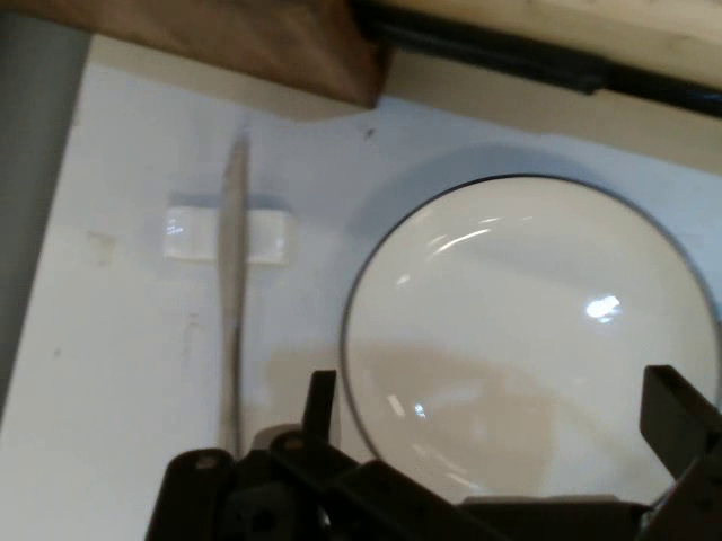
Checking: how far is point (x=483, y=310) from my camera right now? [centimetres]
36.6 cm.
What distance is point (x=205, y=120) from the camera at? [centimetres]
41.0 cm.
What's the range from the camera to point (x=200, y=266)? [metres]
0.404 m.
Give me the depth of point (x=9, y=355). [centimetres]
46.3 cm.
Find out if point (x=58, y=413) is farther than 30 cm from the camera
Yep.
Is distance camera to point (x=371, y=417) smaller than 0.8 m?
Yep.
